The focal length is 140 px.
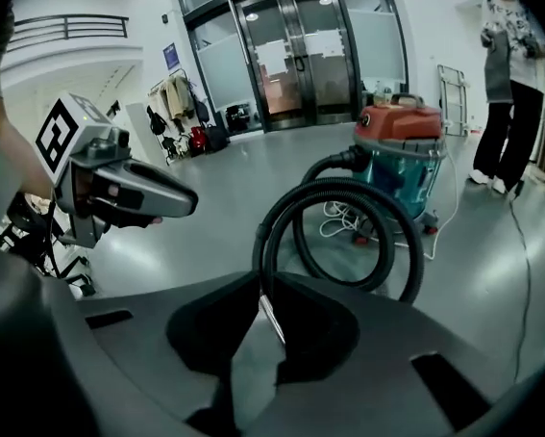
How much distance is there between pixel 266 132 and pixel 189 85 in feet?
5.215

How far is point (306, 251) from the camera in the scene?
1.509 feet

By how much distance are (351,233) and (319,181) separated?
0.904ft

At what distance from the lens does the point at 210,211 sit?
859mm

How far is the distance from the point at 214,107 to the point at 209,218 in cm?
273.7

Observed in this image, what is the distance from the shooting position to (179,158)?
245.2 centimetres

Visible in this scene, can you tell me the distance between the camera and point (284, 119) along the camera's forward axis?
2.277 m

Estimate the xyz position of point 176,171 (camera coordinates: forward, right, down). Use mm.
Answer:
(1848, -1439, -677)

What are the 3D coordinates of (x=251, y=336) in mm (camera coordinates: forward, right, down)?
(353, -54, 332)

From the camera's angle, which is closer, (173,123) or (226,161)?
(226,161)

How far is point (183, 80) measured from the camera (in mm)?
1455

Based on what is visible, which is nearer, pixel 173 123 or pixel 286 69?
pixel 286 69

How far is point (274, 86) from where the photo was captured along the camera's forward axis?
1.876 m

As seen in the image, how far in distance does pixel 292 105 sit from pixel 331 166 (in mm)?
2397

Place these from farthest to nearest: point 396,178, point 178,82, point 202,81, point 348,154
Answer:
point 202,81 → point 178,82 → point 348,154 → point 396,178

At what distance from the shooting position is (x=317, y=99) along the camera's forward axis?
1.932 m

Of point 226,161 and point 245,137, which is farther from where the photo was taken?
point 245,137

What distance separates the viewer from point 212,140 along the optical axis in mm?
2071

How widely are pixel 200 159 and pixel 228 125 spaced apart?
3.525 feet

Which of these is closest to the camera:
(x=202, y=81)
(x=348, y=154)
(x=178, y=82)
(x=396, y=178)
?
(x=396, y=178)

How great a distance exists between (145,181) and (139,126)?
12.328ft

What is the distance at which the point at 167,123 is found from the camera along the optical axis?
6.839ft

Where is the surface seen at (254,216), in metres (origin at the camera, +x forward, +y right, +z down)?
(0.747, -0.094, -0.012)
